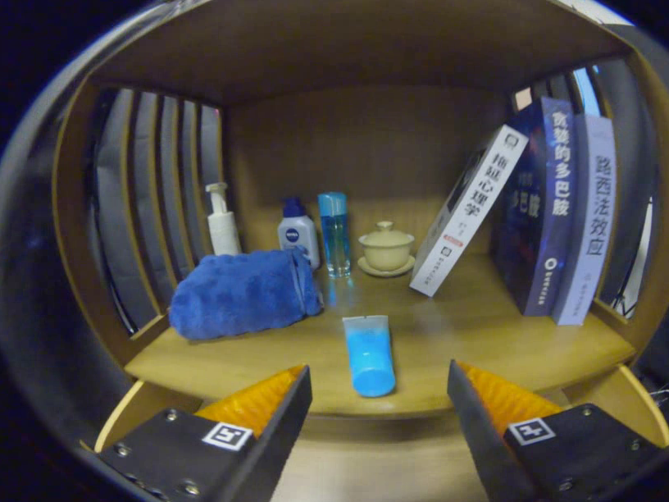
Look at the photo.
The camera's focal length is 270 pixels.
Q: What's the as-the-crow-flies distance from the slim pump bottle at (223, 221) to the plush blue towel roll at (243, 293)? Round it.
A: around 19 centimeters
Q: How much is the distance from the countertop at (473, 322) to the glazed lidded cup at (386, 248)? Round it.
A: around 16 centimeters
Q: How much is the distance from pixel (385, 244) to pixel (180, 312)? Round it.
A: around 27 centimeters
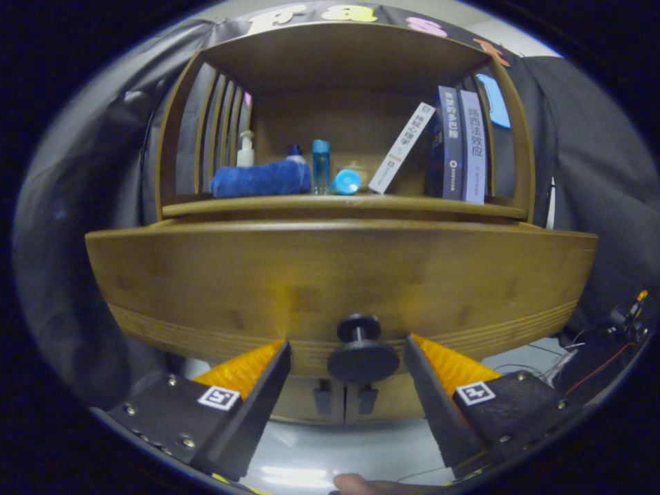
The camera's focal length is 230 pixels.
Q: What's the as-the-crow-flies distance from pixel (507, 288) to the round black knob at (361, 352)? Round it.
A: around 13 centimeters
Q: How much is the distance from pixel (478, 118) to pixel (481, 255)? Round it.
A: around 33 centimeters
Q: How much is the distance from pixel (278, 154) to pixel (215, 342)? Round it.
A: around 56 centimeters
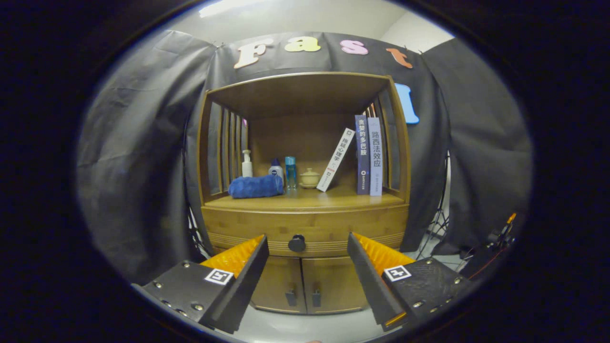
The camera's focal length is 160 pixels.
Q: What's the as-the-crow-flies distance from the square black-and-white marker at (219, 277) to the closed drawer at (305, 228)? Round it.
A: around 27 centimeters
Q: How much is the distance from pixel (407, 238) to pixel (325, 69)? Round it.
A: around 131 centimeters
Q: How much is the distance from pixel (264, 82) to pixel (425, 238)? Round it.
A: around 146 centimeters
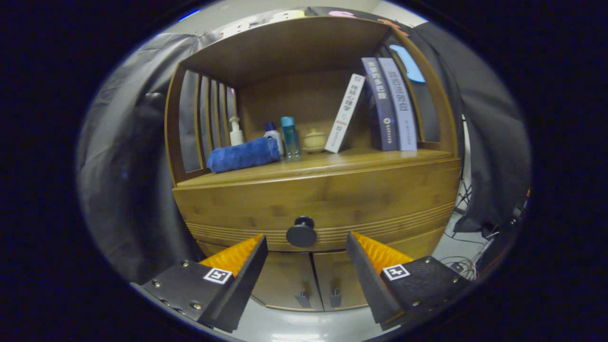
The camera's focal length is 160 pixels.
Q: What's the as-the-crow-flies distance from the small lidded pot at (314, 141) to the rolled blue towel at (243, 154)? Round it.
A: around 20 centimeters
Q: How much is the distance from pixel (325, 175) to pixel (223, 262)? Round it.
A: around 15 centimeters
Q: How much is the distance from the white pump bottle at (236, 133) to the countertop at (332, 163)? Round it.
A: around 39 centimeters
